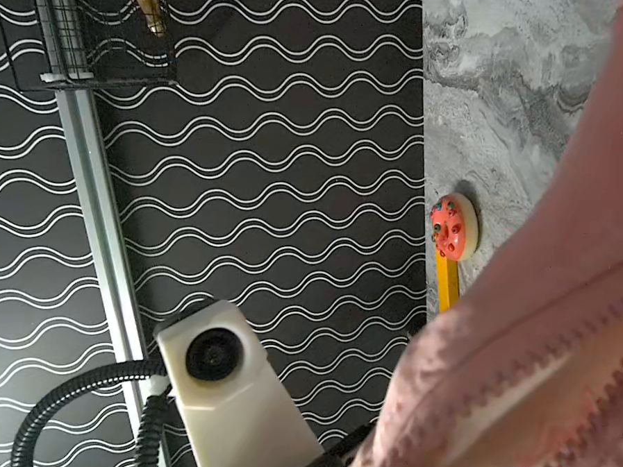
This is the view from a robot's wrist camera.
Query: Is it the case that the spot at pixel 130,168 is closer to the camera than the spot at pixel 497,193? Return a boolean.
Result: False
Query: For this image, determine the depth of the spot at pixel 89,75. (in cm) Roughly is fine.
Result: Roughly 53 centimetres.
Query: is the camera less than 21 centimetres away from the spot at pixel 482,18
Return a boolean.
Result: False
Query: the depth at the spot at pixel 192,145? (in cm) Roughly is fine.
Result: Roughly 59 centimetres.
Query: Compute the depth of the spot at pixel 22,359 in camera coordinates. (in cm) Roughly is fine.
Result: Roughly 61 centimetres.
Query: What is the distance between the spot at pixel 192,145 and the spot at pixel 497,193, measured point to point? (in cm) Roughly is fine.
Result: Roughly 36 centimetres.
